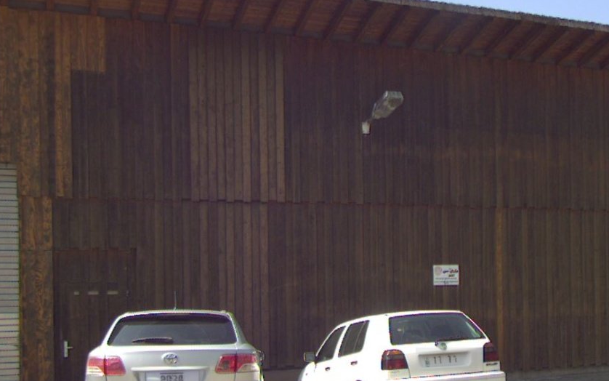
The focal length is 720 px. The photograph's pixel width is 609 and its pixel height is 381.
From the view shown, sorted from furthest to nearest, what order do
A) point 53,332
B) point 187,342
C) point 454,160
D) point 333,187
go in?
1. point 454,160
2. point 333,187
3. point 53,332
4. point 187,342

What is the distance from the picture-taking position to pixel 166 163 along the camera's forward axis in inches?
493

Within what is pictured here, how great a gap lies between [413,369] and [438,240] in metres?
6.84

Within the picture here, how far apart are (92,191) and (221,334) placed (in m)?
6.31

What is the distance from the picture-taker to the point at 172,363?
634 centimetres

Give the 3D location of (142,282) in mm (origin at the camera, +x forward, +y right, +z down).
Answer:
(12189, -2791, 1521)

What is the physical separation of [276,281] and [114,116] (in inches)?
156

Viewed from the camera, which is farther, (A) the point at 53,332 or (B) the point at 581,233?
(B) the point at 581,233

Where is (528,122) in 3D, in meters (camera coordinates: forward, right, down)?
(15.55, 4.74, -1.35)

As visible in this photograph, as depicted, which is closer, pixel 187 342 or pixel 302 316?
pixel 187 342

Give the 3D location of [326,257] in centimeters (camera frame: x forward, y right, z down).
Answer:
(1350, 41, 122)

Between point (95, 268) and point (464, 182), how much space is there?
7465 mm

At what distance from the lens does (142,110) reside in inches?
492

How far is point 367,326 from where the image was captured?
8.37 metres

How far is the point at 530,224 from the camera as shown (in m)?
15.3

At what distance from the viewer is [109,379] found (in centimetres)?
634

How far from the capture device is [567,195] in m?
15.6

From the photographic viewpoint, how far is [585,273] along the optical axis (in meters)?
15.7

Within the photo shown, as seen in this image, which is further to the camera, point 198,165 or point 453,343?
point 198,165

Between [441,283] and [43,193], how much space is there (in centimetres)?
771

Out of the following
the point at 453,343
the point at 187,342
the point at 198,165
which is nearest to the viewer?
the point at 187,342

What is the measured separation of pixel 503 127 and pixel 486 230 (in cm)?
210

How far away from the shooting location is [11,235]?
465 inches
